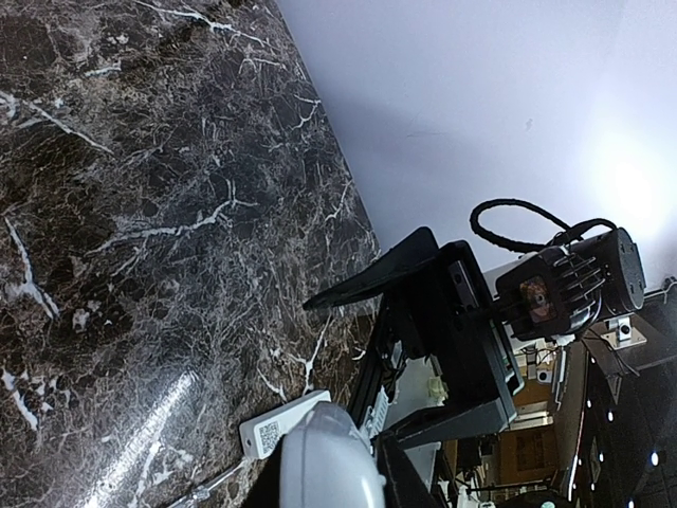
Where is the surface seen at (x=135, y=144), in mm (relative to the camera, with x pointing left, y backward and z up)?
(165, -270, 94)

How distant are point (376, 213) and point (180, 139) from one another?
56.9 cm

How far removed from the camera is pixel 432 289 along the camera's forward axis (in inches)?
8.74

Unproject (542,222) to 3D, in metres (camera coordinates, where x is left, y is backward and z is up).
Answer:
(-0.479, -0.720, 0.073)

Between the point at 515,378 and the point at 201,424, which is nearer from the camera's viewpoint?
the point at 515,378

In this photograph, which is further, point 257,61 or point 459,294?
point 257,61

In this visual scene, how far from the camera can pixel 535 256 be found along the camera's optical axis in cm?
13.7

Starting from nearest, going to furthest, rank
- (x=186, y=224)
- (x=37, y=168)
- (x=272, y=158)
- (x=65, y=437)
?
(x=65, y=437), (x=37, y=168), (x=186, y=224), (x=272, y=158)

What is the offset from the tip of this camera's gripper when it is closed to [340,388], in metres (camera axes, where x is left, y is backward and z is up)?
(-0.013, -0.401, -0.136)

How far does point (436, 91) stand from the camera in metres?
0.669

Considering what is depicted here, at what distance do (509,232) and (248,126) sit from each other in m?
0.615

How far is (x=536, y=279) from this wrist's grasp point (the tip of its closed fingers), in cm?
10.8

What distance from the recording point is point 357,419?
520mm

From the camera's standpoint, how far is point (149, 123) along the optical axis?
0.941 feet

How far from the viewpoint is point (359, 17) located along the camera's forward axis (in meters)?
0.637

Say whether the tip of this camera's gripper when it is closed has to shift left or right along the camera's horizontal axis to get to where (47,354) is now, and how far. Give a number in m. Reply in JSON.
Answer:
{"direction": "left", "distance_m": 0.177}

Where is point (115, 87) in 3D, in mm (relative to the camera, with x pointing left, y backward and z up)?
(185, -254, 145)

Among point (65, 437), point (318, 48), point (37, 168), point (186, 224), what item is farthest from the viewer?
point (318, 48)

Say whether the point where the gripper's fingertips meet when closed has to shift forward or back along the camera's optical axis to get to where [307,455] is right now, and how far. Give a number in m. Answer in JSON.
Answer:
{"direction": "back", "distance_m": 0.035}

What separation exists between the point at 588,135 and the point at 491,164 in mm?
236

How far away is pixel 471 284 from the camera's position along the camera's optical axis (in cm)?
20.7

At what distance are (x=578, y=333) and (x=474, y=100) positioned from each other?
65.6 centimetres

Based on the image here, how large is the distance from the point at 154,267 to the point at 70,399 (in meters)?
0.125

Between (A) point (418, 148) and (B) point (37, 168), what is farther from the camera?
(A) point (418, 148)

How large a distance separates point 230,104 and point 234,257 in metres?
0.192

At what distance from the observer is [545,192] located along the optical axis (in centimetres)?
69.4

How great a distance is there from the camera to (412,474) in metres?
0.068
